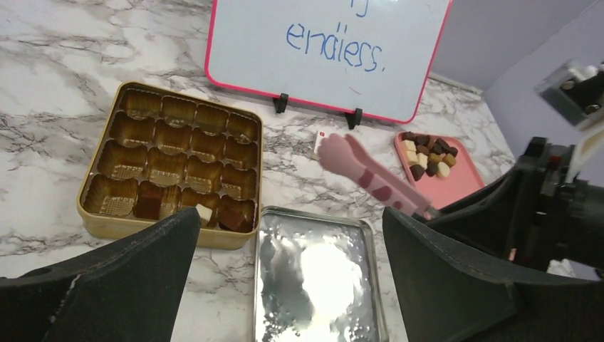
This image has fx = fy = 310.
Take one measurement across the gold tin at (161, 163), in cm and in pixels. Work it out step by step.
Physical span ≈ 18.1 cm
Edge pixels: (93, 157), (260, 173)
Span in pixels = √((260 − 93)² + (173 − 157)²) = 168 px
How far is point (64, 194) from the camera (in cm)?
33.5
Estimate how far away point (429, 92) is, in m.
0.809
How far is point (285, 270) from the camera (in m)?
0.400
